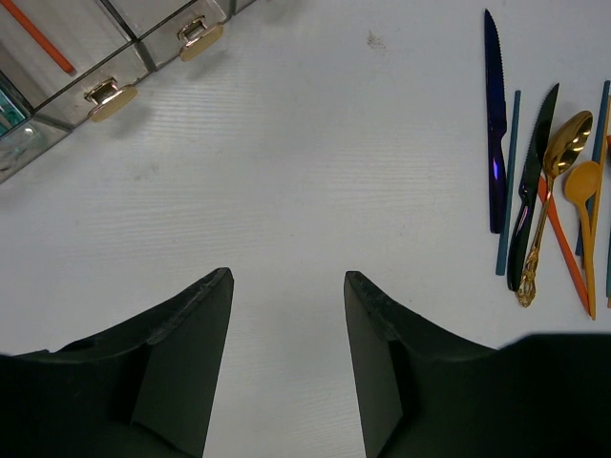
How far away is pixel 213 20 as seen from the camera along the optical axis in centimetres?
28.1

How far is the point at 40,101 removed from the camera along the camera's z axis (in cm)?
28.2

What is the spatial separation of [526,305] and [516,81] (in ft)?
0.75

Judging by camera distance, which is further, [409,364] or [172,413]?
[172,413]

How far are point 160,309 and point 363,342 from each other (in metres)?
0.06

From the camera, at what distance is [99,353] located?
0.07 m

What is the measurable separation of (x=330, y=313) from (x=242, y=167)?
0.16 meters

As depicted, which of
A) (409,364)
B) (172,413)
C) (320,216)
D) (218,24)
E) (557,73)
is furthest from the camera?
(557,73)

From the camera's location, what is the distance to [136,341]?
77 mm

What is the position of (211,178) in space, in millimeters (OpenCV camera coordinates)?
(-77, -47, 317)

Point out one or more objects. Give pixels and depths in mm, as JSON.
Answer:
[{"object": "black knife", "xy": [530, 191], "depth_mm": 378}, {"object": "orange utensil", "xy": [38, 38], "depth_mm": 276}, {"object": "gold spoon", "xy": [567, 145], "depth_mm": 360}, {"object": "dark blue knife", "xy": [495, 124], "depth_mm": 362}, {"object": "orange spoon", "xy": [584, 196], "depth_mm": 386}]

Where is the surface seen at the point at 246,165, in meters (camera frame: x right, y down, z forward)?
(-0.047, -0.060, 0.321)

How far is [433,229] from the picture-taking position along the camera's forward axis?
1.195ft

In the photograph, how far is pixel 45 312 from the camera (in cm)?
30.1

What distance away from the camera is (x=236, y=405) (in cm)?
34.2

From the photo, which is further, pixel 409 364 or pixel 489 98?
pixel 489 98

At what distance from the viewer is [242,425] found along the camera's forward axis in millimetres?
345

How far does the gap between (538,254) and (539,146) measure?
4.42 inches
